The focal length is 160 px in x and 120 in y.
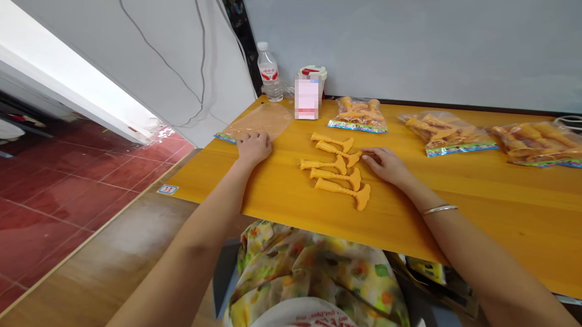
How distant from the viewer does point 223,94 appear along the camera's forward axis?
749 mm

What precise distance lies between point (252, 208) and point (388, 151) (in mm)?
348

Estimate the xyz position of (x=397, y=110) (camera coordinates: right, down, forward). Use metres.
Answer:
(0.350, -0.228, 0.484)

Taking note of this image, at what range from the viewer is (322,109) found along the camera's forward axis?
0.55m

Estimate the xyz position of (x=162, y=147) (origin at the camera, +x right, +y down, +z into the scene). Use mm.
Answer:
(-1410, -236, 1836)

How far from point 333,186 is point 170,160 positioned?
190.6cm

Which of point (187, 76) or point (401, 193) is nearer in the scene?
point (401, 193)

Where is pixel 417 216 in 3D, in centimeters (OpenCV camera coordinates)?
(24.5, 13.5, 29.5)

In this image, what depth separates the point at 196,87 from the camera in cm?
69.2

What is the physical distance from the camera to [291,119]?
1.738 ft

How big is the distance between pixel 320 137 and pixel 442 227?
13.32 inches

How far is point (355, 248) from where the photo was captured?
397mm

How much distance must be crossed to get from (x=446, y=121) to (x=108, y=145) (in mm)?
2823

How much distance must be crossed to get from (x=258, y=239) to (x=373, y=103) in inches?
28.11

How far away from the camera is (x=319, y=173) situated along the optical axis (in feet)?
1.16

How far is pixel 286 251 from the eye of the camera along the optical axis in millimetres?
439

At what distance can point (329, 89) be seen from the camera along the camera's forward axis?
22.62 inches

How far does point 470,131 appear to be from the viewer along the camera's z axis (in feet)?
1.21

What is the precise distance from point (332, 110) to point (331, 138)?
193 millimetres
